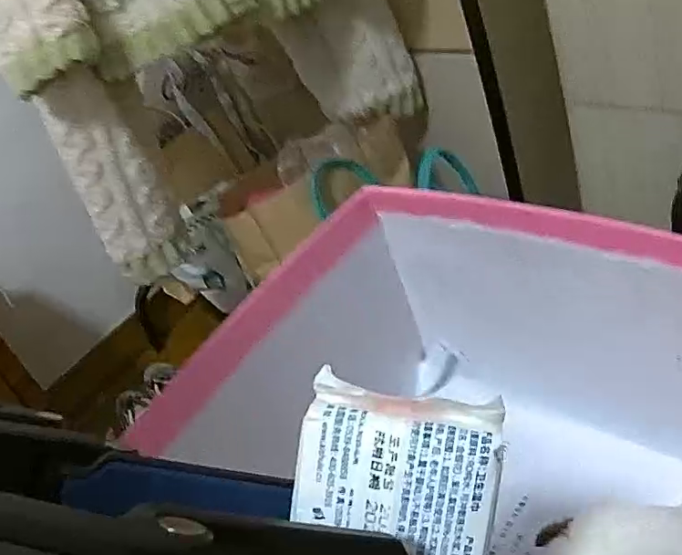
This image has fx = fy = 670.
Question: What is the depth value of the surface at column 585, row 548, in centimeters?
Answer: The surface at column 585, row 548 sits 16.5 cm from the camera.

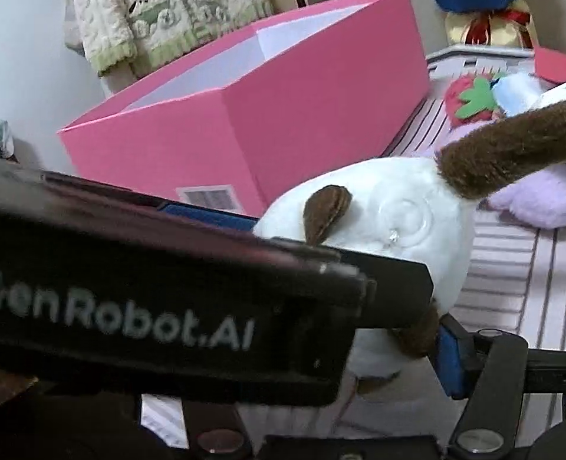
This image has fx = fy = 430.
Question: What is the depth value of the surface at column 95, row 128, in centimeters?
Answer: The surface at column 95, row 128 sits 27.1 cm from the camera.

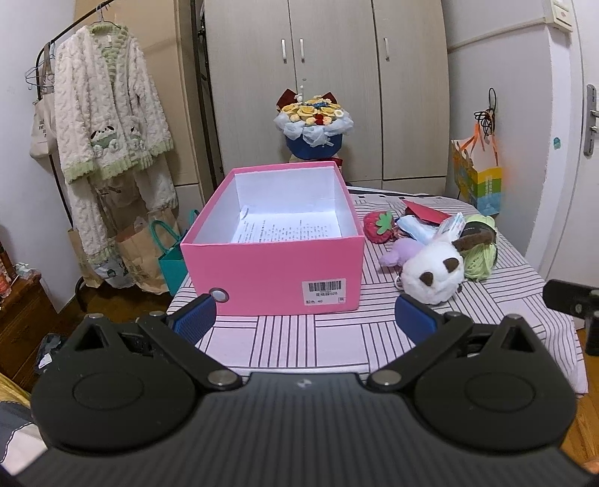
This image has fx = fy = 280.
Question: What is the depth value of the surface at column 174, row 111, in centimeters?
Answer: The surface at column 174, row 111 sits 113.4 cm from the camera.

